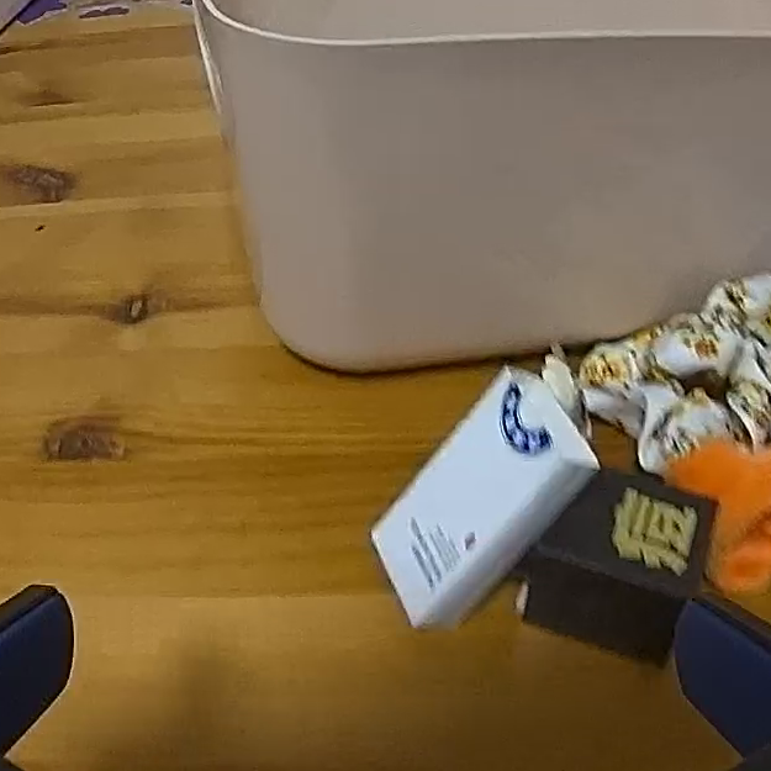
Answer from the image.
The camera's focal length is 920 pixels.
I'm curious how wide the white box at (x=516, y=459) is. Report lengths in cm. Roughly is fine. Use a full sentence. The estimated width of the white box at (x=516, y=459) is 3 cm.
What is the distance between the white box at (x=516, y=459) and the beige tub at (x=523, y=104), measured point to point, in cm? Roughly is fine. Reply in plain English. Straight-line distance, the white box at (x=516, y=459) to the beige tub at (x=523, y=104): 8 cm.
